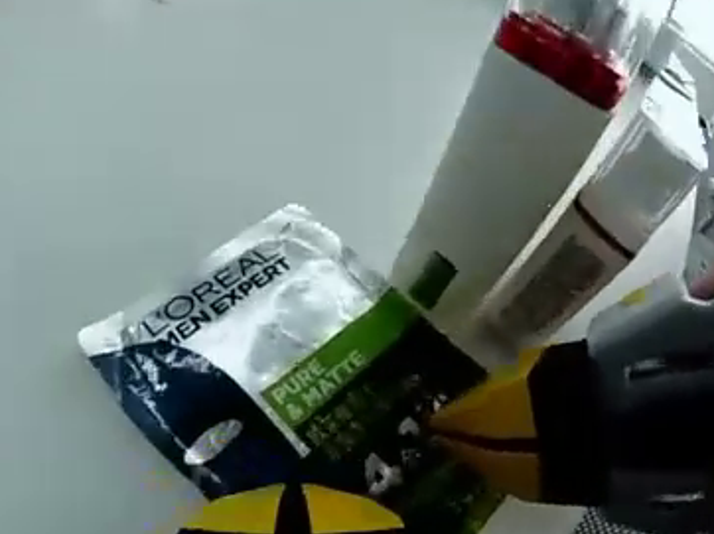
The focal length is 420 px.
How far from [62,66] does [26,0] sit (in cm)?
38.2

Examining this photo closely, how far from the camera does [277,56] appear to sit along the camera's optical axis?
313 millimetres

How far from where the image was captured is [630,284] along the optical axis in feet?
0.76

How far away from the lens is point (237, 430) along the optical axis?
12.8 centimetres

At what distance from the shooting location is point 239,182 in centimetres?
20.8

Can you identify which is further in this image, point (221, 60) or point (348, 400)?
point (221, 60)

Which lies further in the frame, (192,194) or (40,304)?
(192,194)

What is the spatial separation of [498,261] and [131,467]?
14.5 cm

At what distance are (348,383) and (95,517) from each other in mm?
104

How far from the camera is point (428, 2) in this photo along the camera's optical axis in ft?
1.79

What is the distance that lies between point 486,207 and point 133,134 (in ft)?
0.68

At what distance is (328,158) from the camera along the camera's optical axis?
0.23m

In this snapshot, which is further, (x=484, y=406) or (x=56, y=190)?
(x=56, y=190)

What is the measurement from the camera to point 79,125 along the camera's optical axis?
21.7 centimetres

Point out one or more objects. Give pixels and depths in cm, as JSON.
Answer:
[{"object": "white table", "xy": [70, 172], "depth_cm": 19.0}, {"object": "white red-collared bottle", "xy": [513, 152], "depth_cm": 10.9}]

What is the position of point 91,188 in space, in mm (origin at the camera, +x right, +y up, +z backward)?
(-138, 45, -186)

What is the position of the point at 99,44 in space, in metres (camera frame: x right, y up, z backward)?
(-0.230, 0.218, -0.296)

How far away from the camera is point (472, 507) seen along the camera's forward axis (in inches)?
5.15
